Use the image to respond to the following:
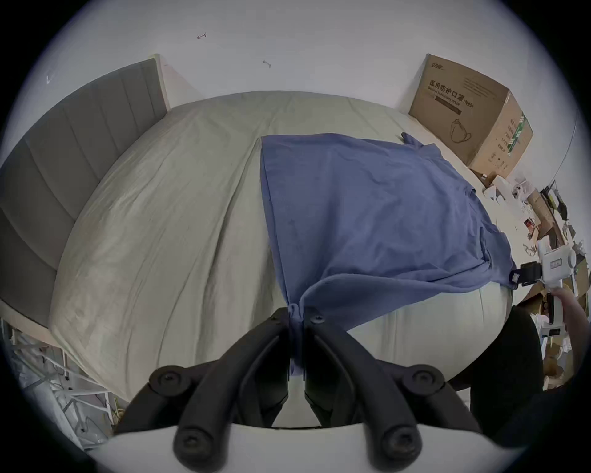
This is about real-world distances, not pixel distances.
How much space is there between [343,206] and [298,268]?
0.390ft

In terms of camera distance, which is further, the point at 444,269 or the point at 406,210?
the point at 406,210

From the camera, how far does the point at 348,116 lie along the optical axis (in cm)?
53.7

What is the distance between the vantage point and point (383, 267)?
0.20 meters

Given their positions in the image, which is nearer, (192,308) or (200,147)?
(192,308)

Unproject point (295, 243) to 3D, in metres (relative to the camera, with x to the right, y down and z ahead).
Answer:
(-0.001, 0.008, 0.217)

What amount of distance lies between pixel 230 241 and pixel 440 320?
0.32 metres

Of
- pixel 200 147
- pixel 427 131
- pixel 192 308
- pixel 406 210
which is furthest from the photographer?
pixel 427 131

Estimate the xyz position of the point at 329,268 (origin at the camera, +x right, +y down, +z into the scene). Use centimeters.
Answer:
(3.9, 3.6, 19.6)

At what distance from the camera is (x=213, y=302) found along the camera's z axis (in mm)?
181

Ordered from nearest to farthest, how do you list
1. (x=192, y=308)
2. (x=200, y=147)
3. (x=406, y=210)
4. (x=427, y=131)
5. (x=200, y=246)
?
(x=192, y=308)
(x=200, y=246)
(x=406, y=210)
(x=200, y=147)
(x=427, y=131)

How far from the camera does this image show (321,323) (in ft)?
0.28

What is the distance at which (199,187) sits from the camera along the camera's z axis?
0.917 feet

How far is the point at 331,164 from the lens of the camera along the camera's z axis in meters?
0.31

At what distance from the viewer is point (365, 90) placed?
0.74m

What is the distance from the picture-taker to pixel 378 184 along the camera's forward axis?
28.4cm

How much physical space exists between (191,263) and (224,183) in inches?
6.06

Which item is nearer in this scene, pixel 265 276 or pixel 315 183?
pixel 265 276

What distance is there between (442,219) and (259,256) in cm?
32.9

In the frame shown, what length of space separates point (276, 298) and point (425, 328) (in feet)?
0.66

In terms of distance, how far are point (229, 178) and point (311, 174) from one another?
14.9 centimetres

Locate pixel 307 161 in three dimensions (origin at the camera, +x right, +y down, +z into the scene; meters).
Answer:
(0.022, -0.145, 0.312)

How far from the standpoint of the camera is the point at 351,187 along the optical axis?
274mm
